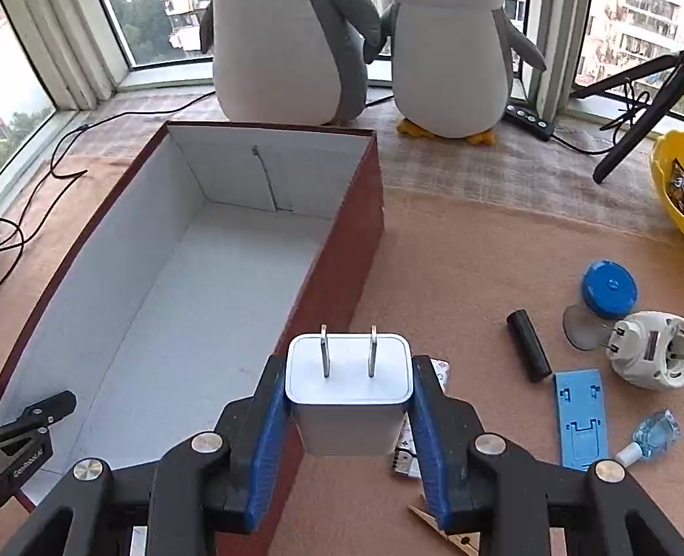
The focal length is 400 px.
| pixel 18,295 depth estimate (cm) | 36.6 |
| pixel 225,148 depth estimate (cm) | 31.6 |
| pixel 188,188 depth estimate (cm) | 36.3 |
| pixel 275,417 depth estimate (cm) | 9.3 |
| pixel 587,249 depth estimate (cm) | 30.8 |
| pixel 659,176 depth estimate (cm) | 27.2 |
